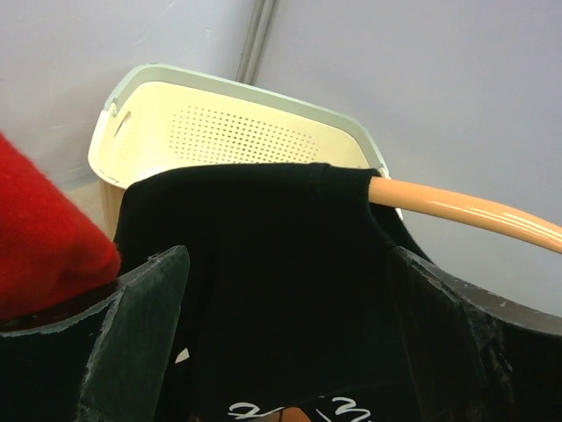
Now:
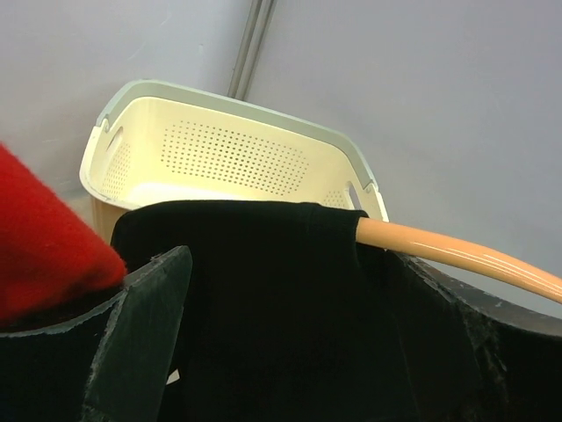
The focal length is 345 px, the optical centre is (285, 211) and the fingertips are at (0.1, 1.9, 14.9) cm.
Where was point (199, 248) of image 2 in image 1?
[205, 221]
